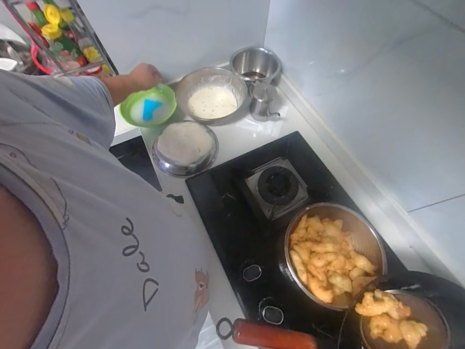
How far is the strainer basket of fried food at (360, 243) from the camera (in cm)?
50.9
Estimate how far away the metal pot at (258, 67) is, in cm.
80.2
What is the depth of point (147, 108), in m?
0.709
